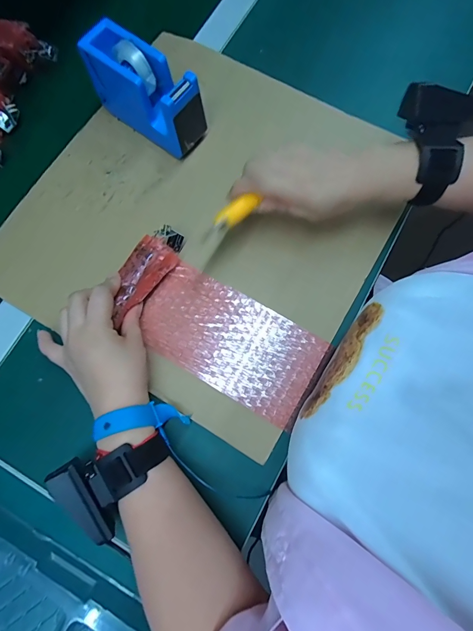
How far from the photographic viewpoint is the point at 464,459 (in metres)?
0.155

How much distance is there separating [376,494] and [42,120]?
0.547m

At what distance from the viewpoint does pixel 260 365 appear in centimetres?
34.1

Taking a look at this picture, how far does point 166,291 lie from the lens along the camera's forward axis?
0.361m

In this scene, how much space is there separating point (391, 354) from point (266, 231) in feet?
0.706

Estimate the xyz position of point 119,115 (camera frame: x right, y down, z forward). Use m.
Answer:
(-0.140, -0.239, 0.405)

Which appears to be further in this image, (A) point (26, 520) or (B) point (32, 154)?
(B) point (32, 154)

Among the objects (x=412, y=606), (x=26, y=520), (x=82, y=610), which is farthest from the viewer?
(x=26, y=520)

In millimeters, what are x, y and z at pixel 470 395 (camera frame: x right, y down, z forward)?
(117, 40, 169)

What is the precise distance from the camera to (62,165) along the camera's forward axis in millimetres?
405

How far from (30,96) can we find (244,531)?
1.839 feet

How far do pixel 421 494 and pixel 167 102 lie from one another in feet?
1.199

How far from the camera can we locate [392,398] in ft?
0.639

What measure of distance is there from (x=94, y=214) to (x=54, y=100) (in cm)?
19.6

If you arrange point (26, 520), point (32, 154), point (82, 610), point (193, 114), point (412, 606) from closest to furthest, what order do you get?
point (412, 606) < point (82, 610) < point (26, 520) < point (193, 114) < point (32, 154)

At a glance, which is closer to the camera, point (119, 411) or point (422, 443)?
point (422, 443)

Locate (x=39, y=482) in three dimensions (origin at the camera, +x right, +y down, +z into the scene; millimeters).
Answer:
(-190, 160, 327)

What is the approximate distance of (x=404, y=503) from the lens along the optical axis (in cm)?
16.3

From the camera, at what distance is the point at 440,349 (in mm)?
190

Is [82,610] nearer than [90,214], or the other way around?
[82,610]

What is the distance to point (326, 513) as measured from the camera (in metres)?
0.187

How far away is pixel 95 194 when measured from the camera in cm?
39.1

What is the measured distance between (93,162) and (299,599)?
0.447 m
